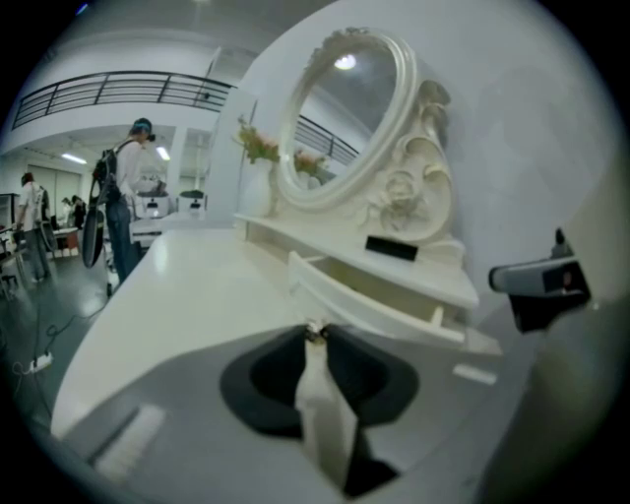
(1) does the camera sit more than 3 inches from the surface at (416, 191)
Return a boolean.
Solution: true
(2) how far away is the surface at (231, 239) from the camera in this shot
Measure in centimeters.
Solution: 48.9 centimeters
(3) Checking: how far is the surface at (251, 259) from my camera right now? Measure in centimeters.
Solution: 33.6 centimeters
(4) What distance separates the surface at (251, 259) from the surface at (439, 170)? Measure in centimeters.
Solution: 40.1 centimeters
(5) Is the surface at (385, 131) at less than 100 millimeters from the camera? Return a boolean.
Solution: false
